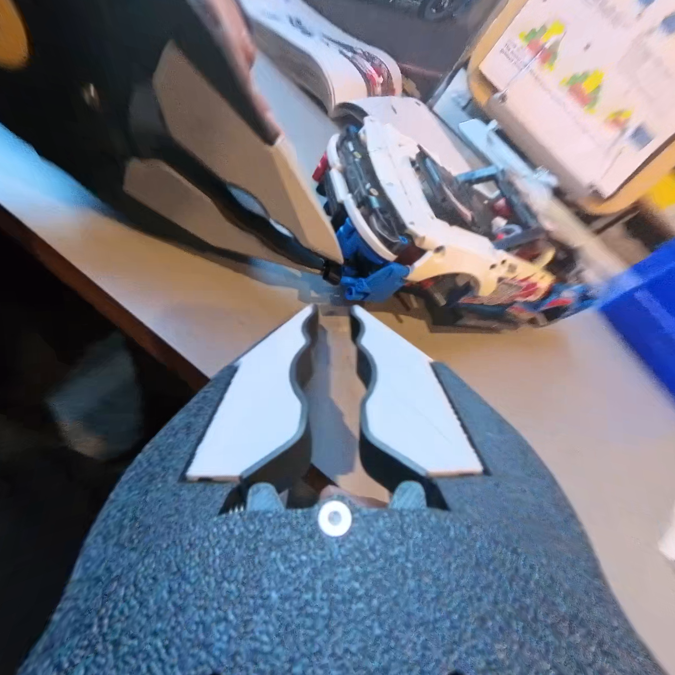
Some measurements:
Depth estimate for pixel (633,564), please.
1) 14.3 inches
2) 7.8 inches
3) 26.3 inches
2

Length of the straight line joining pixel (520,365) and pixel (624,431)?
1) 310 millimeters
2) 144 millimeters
2

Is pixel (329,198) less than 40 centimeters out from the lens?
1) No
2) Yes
2

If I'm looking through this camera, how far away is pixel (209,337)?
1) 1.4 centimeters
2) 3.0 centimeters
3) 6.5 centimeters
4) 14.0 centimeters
4

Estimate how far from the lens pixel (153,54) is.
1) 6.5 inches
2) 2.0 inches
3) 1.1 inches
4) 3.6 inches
4

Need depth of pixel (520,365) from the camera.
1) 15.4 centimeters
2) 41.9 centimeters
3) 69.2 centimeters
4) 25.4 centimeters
4

